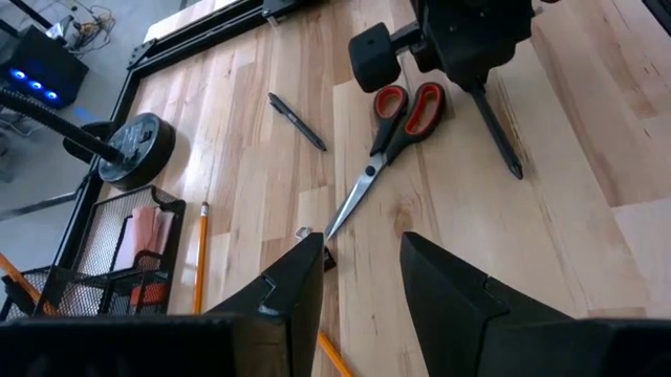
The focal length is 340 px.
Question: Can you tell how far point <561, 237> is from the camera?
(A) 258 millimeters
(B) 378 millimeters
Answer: A

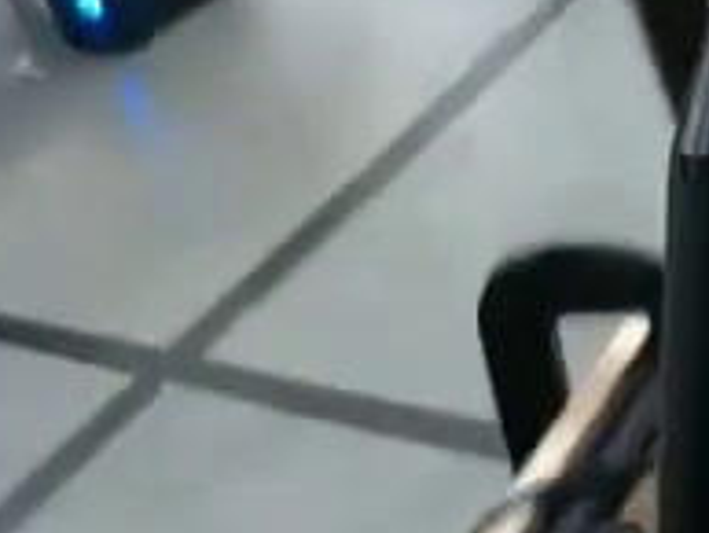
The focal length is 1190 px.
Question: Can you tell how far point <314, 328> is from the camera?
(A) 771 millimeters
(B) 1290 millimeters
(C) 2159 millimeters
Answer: C

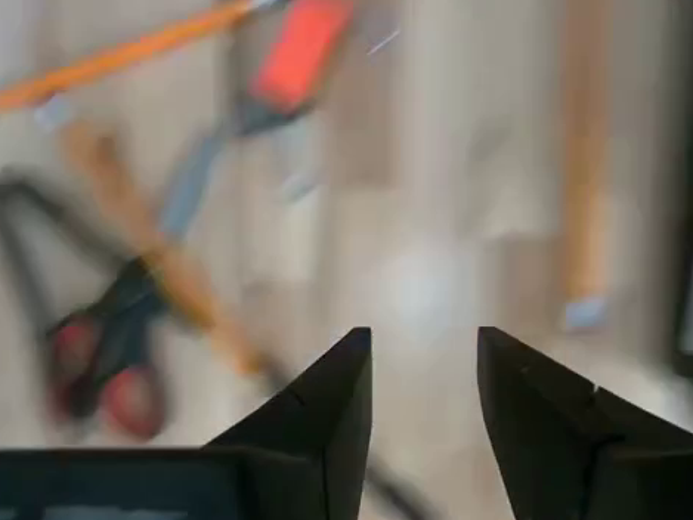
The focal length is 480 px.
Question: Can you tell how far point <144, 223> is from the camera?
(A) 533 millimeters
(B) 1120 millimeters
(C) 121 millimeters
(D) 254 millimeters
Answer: D

